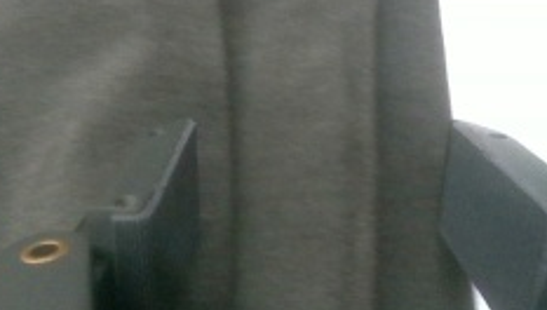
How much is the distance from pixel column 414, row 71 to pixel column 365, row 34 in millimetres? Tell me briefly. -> Best guess: 15 mm.
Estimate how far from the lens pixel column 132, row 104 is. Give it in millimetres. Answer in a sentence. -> It's about 111 mm away.
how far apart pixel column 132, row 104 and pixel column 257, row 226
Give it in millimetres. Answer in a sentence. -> The distance is about 38 mm.
